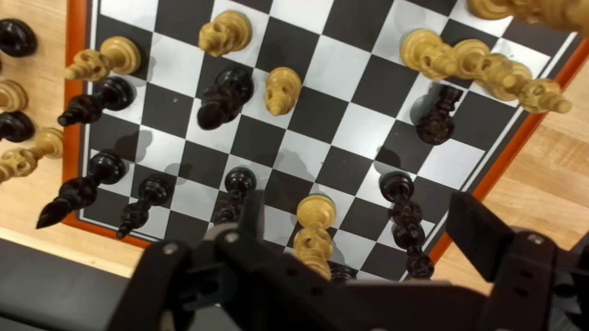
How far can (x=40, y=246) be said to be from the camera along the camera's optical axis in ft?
1.28

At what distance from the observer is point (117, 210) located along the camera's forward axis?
332mm

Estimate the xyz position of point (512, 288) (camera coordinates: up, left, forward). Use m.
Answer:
(-0.031, -0.054, 0.085)

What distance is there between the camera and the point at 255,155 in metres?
0.29

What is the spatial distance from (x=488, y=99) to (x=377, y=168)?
0.325ft

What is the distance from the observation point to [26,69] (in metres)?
0.29

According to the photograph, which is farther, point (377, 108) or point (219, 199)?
point (219, 199)

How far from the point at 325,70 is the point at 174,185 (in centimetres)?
17.2

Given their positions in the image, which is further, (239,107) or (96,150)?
(96,150)

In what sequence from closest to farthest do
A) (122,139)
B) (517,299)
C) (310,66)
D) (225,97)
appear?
(517,299) → (225,97) → (310,66) → (122,139)

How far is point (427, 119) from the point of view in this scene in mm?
250

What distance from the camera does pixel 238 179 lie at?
0.964 ft

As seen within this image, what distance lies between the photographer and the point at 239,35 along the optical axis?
0.760 feet

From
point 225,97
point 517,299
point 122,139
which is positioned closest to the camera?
point 517,299

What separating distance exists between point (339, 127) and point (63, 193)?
219 mm

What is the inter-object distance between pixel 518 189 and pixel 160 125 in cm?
32.7

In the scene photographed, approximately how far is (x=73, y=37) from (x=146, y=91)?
0.07m

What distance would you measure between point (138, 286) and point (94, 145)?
258 mm

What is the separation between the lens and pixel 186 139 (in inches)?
11.45

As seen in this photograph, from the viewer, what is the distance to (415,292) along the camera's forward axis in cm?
9.2

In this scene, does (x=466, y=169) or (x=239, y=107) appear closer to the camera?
(x=239, y=107)

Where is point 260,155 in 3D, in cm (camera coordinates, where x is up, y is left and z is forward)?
(1.0, 3.1, 29.2)

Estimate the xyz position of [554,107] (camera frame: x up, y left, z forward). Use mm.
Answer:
(35, -151, 198)
